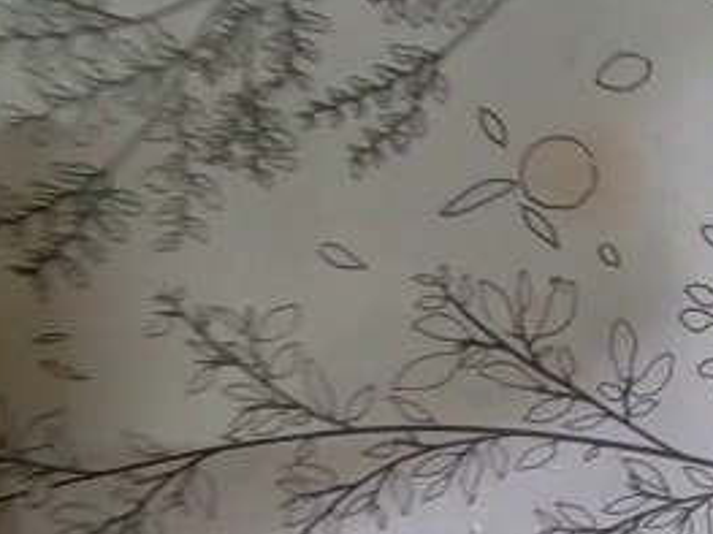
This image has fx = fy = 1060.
Q1. Please report the distance between the lens and the spot at pixel 212,193.
A1. 129 mm.

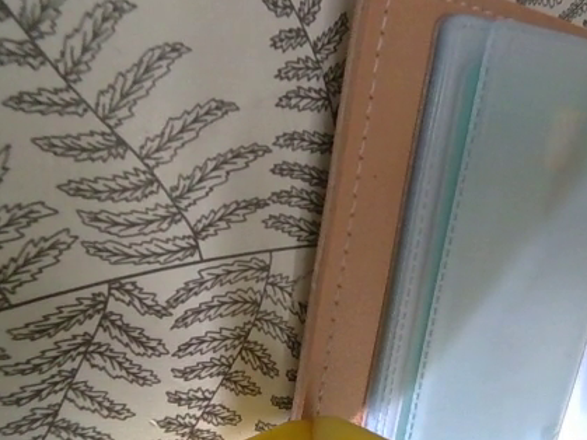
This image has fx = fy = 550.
Q2. Please report the distance between the lens and the spot at pixel 572,129.
A2. 103 mm.

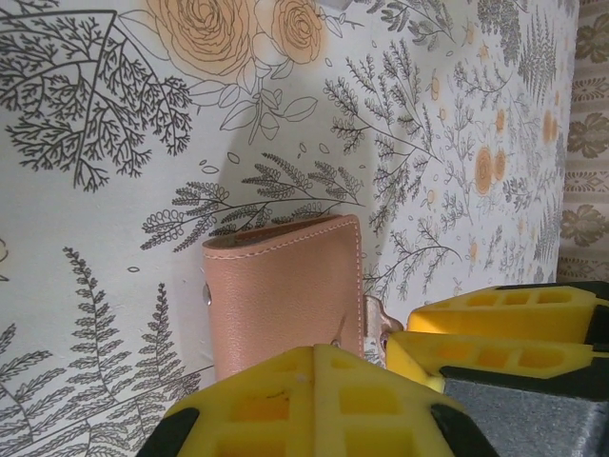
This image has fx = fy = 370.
Q3. Please report the distance between the lens and the spot at pixel 192,56.
A3. 115 mm.

